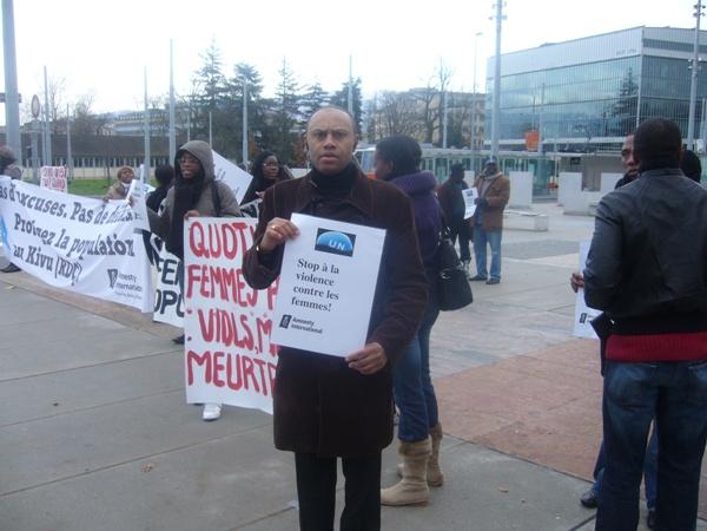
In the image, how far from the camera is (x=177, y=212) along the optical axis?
556cm

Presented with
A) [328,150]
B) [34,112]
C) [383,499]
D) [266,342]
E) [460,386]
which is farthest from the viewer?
[34,112]

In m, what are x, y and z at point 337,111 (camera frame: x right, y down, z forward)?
(-0.06, -0.55, 2.72)

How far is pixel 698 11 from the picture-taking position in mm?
40812

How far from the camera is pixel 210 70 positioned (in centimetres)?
7700

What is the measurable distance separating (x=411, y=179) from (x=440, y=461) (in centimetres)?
166

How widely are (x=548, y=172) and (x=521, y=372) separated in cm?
4626

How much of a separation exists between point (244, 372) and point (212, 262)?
0.77 metres

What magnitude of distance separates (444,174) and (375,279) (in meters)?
38.7

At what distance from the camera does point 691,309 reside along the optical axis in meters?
2.71

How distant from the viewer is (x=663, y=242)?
8.85 ft

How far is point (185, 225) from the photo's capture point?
16.8ft

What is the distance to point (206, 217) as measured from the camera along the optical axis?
5.15 m

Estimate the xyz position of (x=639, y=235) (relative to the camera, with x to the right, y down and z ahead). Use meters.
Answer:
(1.01, -0.11, 2.71)

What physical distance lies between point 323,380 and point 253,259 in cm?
49

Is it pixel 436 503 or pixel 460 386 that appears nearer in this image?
pixel 436 503

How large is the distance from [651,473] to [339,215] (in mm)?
2060

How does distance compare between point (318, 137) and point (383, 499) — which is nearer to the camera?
point (318, 137)

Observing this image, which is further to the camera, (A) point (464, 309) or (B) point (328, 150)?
(A) point (464, 309)

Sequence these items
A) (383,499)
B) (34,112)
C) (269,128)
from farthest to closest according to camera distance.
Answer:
(269,128) → (34,112) → (383,499)

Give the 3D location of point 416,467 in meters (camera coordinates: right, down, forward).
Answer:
(0.31, 1.00, 3.81)

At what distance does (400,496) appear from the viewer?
3795 mm

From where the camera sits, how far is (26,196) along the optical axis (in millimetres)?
9562
